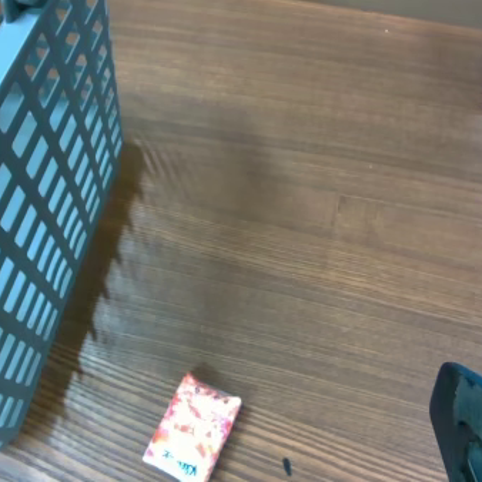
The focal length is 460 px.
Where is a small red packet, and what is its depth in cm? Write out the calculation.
Pixel: (196, 424)
Opposite edges: (164, 416), (223, 446)
Apparent size = √((223 − 164)² + (446 − 416)²) = 66 px
Real size ≈ 4.9 cm
Depth = focal length × real size / apparent size = 460 × 4.9 / 66 = 34.2 cm
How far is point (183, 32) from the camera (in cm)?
59.1
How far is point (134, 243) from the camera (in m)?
0.459
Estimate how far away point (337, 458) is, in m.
0.365
